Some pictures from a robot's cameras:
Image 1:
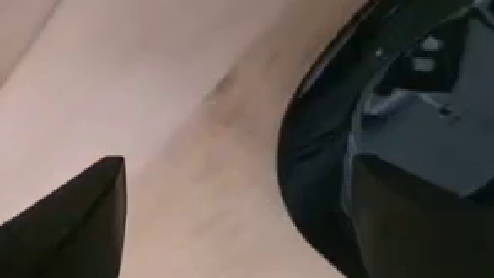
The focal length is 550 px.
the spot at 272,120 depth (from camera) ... 0.153 m.
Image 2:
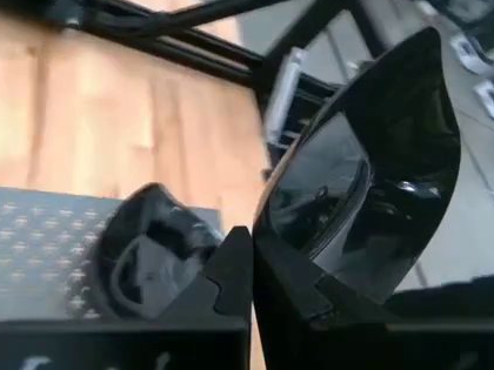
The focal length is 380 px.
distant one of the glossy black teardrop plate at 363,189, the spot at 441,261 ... The spot at 441,261.
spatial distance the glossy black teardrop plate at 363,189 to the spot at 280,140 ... 0.562 m.
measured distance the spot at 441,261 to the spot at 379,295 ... 2.722 m.
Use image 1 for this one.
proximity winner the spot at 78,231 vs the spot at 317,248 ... The spot at 78,231.
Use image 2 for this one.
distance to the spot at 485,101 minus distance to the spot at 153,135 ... 4.274 m.
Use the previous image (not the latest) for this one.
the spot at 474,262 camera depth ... 0.072 m.
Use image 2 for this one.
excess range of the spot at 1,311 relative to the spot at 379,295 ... 0.047 m.
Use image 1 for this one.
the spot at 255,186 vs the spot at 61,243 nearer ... The spot at 61,243.
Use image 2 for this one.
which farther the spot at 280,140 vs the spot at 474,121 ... The spot at 474,121.
